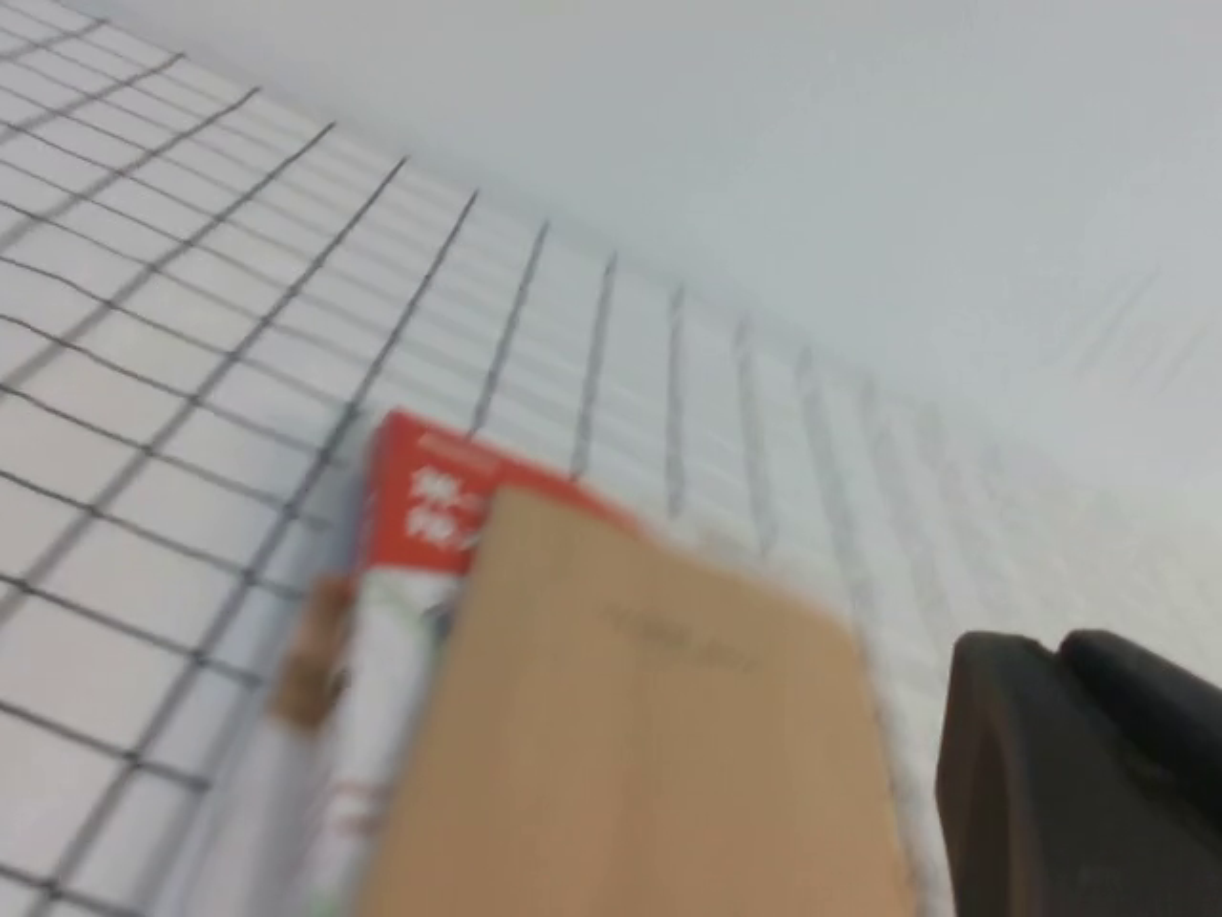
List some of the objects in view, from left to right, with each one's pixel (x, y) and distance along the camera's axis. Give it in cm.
- black wire grid: [212, 295], 47.8 cm
- red and white package: [430, 490], 38.6 cm
- brown cardboard box: [615, 725], 31.4 cm

